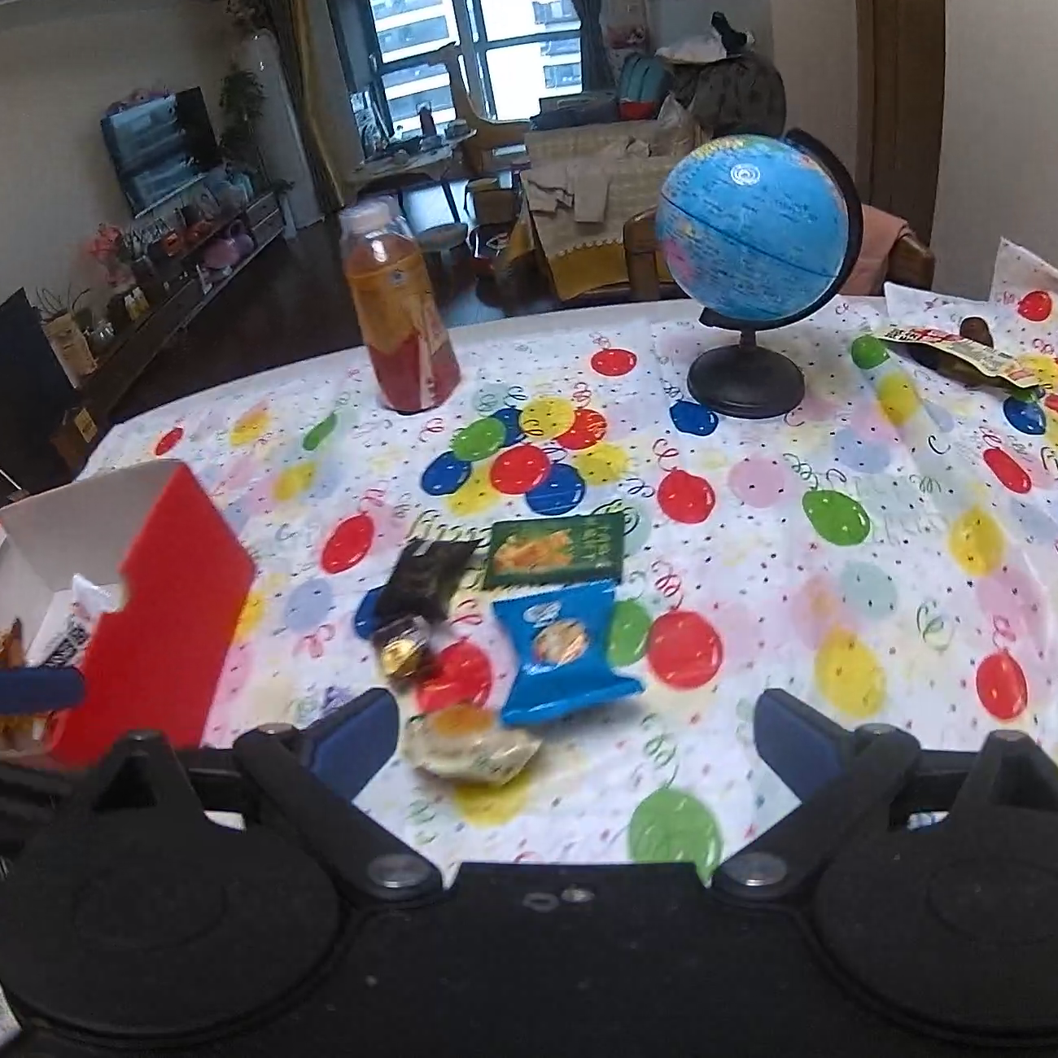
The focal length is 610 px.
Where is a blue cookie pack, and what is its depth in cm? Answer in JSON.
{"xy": [558, 630], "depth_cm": 29.5}
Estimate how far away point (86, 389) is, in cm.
187.3
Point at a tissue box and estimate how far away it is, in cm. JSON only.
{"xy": [115, 538], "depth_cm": 38.1}
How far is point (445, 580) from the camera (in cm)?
35.4
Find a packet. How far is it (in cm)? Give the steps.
Location: (572, 548)
Edge pixels: (487, 553), (622, 546)
Apparent size = √((622 − 487)² + (553 − 546)²) = 135 px
True size ≈ 8.4 cm
Depth = focal length × true size / apparent size = 610 × 8.4 / 135 = 38.0 cm
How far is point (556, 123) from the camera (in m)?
2.32
